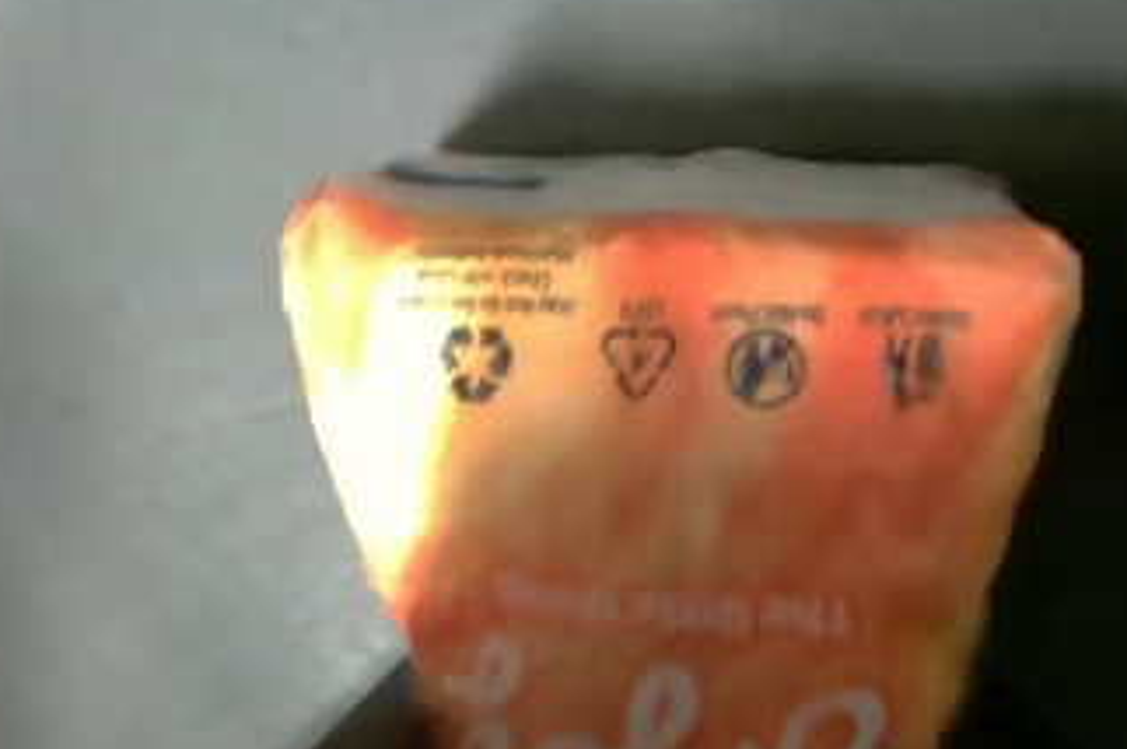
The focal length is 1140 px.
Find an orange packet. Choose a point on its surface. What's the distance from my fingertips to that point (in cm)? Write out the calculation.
Where the fingertips would meet: pixel (674, 701), depth ~ 9.5 cm
Orange packet: pixel (680, 372), depth ~ 6.5 cm
Forward = object depth - fingertip depth = 6.5 - 9.5 = -3.0 cm
Right of the fingertips ~ 0.1 cm
Down from the fingertips ~ -2.9 cm
Total distance = sqrt(forward**2 + right**2 + down**2) = sqrt((-3.0)**2 + 0.1**2 + (-2.9)**2) = 4.2 cm
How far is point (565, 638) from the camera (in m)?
0.067
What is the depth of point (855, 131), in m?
0.090
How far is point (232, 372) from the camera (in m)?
0.103
